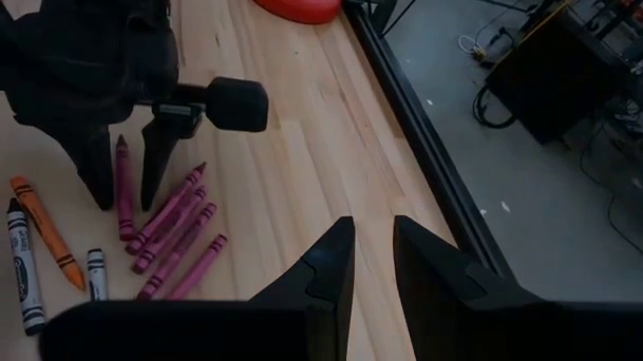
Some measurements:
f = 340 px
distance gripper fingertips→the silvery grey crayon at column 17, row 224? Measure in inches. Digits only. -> 9.6
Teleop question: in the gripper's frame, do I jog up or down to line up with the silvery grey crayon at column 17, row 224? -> down
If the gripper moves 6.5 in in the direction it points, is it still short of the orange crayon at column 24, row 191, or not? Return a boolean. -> false
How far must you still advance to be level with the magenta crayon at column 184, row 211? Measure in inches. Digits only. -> 5.5
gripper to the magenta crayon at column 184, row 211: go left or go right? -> left
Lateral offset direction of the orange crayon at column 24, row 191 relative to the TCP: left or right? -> left
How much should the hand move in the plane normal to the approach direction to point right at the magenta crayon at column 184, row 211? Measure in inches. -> left by 5.2, down by 2.5
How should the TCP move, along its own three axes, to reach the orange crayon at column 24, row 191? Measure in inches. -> left by 8.8, down by 1.4, forward by 4.4
